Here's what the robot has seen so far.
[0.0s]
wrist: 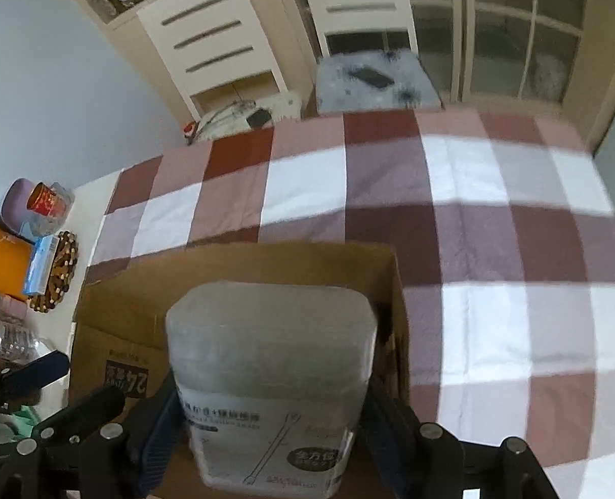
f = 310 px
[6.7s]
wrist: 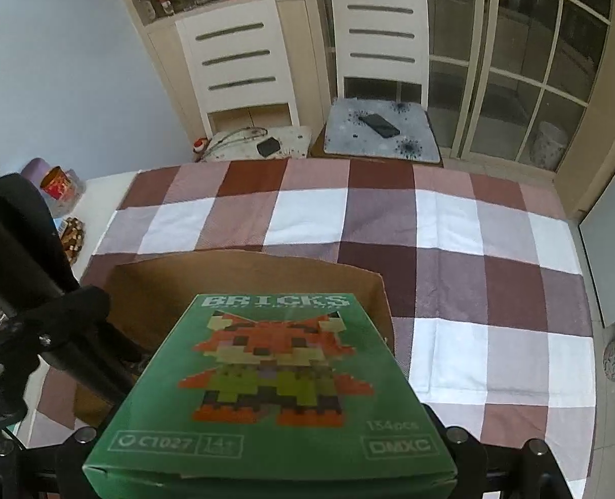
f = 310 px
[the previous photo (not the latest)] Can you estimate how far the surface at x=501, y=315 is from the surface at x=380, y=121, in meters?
Looks like 0.265 m.

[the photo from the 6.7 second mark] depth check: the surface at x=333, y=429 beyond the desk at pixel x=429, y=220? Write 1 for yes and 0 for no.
0

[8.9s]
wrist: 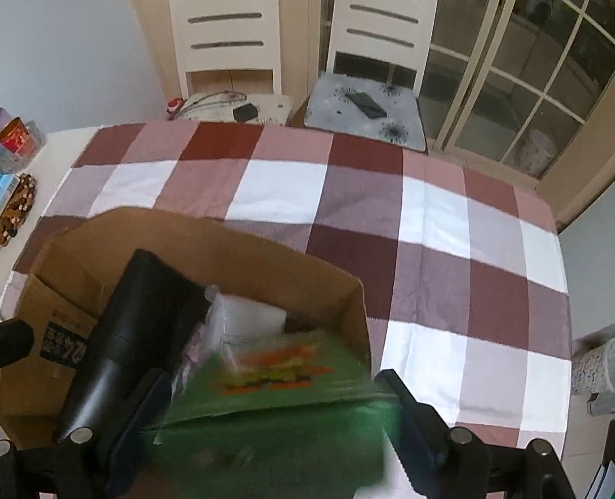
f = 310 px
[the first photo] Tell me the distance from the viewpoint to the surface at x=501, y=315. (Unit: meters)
The surface at x=501, y=315 sits about 0.274 m away.

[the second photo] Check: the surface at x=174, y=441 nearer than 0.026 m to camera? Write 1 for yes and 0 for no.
0

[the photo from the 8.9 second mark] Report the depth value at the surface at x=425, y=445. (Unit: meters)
0.067 m or so.

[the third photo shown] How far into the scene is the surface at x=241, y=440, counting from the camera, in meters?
Roughly 0.076 m.

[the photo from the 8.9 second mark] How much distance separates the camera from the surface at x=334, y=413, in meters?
0.081 m.

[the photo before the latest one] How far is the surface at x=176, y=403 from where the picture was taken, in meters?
0.070 m from the camera.

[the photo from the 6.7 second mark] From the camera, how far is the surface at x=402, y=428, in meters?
It's about 0.067 m away.

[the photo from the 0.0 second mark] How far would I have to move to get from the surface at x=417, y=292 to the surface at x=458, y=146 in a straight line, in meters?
Around 0.201 m, point to point.

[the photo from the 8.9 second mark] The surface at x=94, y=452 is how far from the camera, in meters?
Maybe 0.054 m.

